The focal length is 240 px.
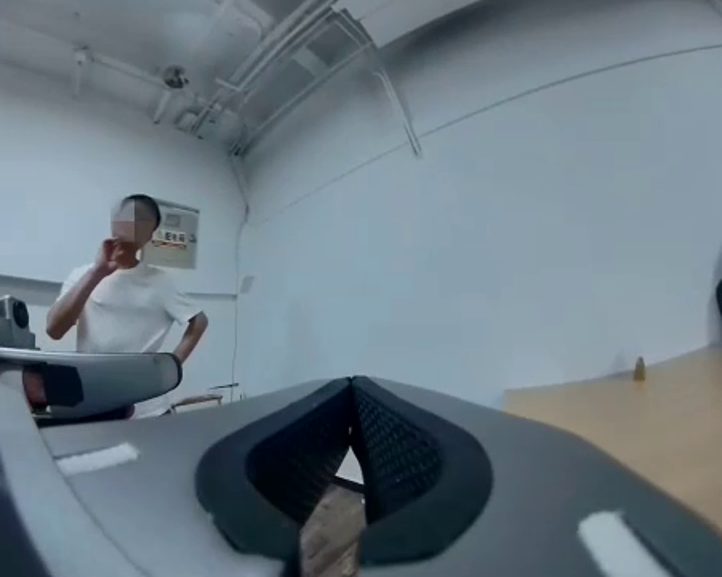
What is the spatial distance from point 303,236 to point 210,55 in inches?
69.60

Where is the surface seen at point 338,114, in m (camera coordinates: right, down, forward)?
(-0.170, -1.357, 1.614)

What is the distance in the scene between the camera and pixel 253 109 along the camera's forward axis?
6.202 ft

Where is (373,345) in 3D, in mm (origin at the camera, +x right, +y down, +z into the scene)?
(75, 335, 1418)

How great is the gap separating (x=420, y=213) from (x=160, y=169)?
2.200m

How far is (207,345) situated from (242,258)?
880 millimetres

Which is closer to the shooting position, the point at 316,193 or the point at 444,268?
the point at 444,268

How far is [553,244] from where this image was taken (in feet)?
2.948

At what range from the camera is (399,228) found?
133.9 cm

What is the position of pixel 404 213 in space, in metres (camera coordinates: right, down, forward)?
(0.248, -0.420, 1.323)

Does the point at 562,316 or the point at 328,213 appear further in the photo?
the point at 328,213

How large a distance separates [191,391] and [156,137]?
226.3 centimetres

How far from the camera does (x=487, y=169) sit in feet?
3.467

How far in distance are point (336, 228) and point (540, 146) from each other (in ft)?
4.176

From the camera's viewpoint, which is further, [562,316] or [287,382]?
[287,382]

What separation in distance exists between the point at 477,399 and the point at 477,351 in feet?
0.771

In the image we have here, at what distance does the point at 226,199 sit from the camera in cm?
215.7

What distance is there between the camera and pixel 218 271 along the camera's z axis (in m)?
2.043

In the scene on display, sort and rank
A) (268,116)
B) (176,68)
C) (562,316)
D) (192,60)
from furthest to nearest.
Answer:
1. (268,116)
2. (192,60)
3. (176,68)
4. (562,316)

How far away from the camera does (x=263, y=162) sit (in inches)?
84.89

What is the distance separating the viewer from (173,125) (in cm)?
164.7

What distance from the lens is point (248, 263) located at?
2.174 m

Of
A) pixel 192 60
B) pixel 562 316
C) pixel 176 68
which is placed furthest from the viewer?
pixel 192 60
